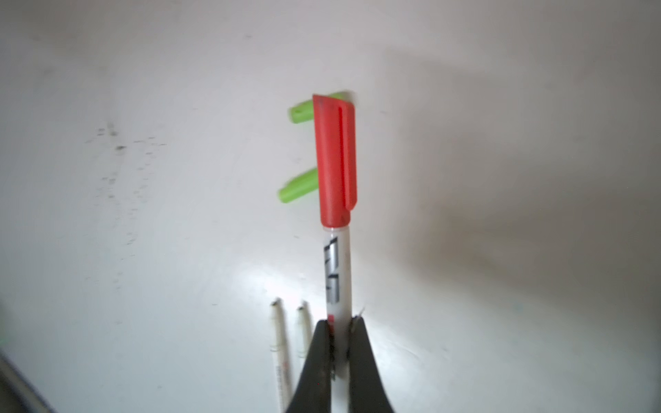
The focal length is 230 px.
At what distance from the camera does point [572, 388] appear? 0.130 m
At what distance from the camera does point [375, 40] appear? 0.167 m
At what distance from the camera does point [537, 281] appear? 0.137 m
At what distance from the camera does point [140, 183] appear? 0.214 m
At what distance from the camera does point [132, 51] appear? 0.223 m
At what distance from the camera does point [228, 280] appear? 0.187 m
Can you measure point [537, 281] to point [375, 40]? 0.180 m
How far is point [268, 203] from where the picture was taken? 0.181 m
